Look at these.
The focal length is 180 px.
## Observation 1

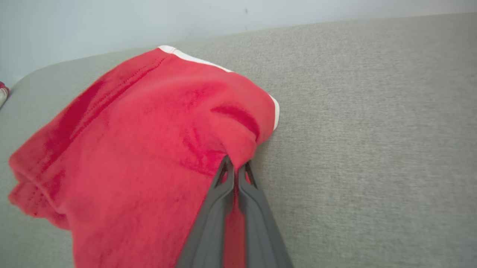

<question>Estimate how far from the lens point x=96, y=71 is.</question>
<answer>Maybe 0.286 m.</answer>
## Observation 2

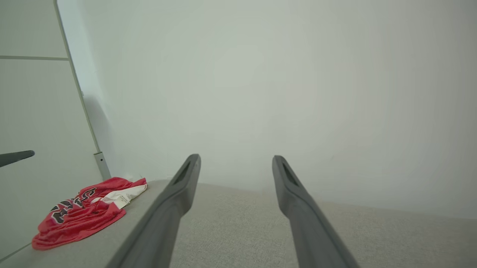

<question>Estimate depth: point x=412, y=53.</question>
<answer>Somewhere near 0.424 m.</answer>
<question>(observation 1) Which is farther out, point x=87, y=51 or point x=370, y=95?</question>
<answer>My answer is point x=87, y=51.</answer>
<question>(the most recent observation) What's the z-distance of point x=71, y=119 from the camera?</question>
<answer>0.919 m from the camera.</answer>
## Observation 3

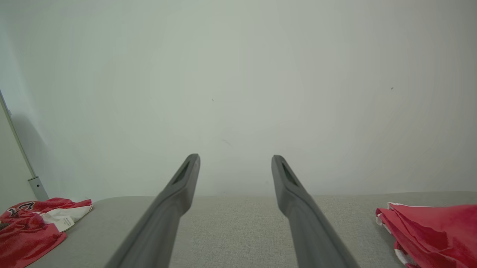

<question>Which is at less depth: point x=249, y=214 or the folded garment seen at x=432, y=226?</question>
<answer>The folded garment seen at x=432, y=226 is closest.</answer>
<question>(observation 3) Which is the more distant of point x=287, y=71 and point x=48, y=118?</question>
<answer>It would be point x=48, y=118.</answer>
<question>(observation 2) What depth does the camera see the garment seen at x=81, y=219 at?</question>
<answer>About 0.370 m.</answer>
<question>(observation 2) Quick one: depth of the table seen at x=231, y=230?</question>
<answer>Its depth is about 0.312 m.</answer>
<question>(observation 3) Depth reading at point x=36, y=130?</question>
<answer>I'd estimate 0.941 m.</answer>
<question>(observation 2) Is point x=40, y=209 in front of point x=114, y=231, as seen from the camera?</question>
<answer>no</answer>
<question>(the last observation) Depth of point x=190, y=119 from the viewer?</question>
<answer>Close to 0.698 m.</answer>
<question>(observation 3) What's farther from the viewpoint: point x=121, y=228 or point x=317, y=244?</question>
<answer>Probably point x=121, y=228.</answer>
